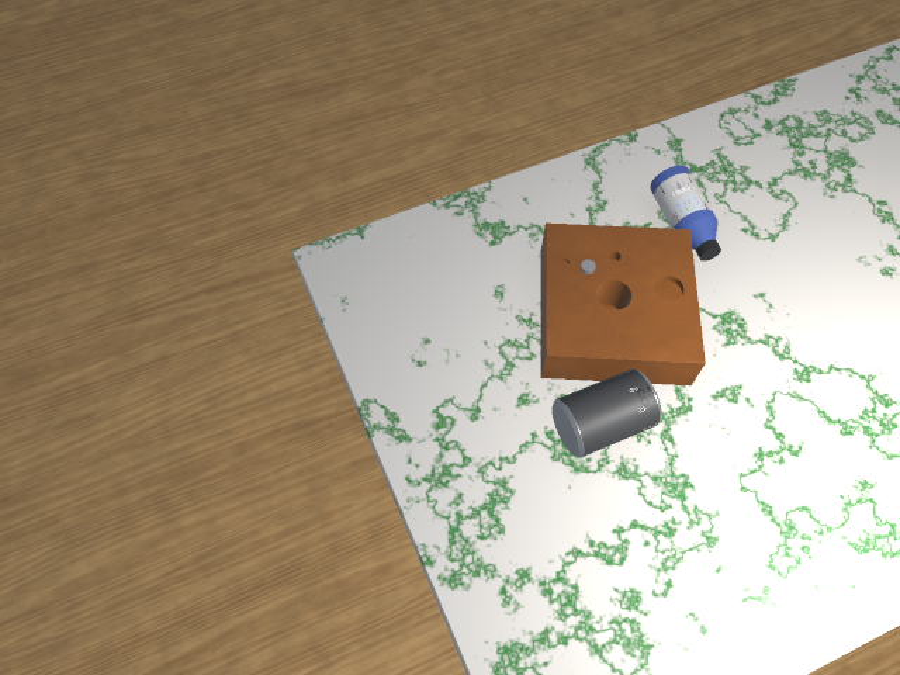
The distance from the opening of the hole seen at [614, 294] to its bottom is 6 centimetres.
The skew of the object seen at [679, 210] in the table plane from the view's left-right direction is 74 degrees.
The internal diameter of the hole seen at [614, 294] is 4 centimetres.
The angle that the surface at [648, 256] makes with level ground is 0 degrees.
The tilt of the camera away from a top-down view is 29 degrees.
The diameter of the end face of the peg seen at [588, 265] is 2 centimetres.
